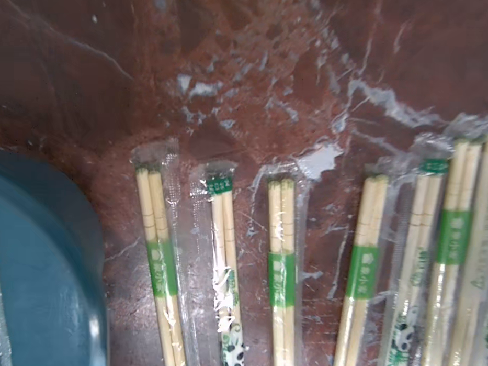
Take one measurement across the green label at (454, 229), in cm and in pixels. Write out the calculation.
True span: about 2.6 cm
Edge pixels: (450, 263), (457, 210)
Apparent span = sqrt((457 - 450)^2 + (263 - 210)^2) = 53 px
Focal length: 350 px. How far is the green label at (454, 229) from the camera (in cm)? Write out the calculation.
Depth = focal length * true span / apparent span = 350 * 2.6 / 53 = 17.2 cm
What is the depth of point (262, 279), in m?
0.178
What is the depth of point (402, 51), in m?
0.155
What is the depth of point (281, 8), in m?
0.147
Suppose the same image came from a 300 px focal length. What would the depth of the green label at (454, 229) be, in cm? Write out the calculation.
Depth = focal length * true span / apparent span = 300 * 2.6 / 53 = 14.7 cm
